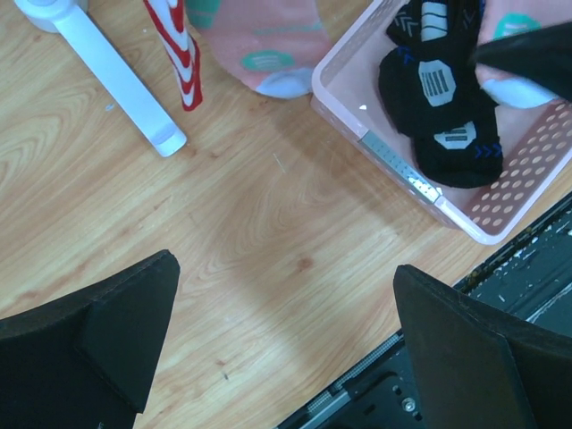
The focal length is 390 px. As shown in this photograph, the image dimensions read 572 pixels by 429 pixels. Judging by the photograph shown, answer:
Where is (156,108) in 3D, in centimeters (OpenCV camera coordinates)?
(-12.1, -9.9, 35.9)

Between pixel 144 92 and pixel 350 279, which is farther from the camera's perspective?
pixel 350 279

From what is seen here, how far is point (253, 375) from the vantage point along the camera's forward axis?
0.388 m

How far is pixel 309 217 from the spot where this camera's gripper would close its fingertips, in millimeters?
243

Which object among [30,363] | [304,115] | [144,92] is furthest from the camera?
[304,115]

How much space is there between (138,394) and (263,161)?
0.962 feet

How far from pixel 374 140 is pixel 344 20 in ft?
0.527

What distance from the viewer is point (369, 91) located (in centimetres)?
39.0

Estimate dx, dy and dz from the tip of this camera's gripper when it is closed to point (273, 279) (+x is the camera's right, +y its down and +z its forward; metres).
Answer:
(-0.012, 0.045, 0.239)

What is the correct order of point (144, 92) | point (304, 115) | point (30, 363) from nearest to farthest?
point (30, 363), point (144, 92), point (304, 115)

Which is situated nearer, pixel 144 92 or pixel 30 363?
pixel 30 363

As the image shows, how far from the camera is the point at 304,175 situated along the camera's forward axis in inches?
15.35

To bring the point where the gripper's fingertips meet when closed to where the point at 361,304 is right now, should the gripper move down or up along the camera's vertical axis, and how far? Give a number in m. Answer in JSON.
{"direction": "down", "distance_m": 0.072}

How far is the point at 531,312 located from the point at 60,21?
549 millimetres

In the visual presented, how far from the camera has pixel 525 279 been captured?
0.408m

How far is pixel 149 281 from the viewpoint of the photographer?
0.399 feet

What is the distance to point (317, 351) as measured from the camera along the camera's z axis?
15.45 inches

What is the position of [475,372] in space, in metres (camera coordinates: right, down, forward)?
(0.042, 0.035, 0.084)

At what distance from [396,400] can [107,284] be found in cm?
37.2

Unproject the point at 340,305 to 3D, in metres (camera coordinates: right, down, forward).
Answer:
(0.055, 0.093, 0.394)

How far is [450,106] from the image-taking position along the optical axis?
36.8 centimetres

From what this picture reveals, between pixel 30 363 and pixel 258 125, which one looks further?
pixel 258 125

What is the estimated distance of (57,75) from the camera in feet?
1.217

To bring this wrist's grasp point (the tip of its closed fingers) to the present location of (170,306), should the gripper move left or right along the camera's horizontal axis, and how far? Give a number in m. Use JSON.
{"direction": "left", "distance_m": 0.042}

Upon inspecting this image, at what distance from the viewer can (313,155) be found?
1.280 feet

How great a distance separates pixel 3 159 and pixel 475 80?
1.523ft
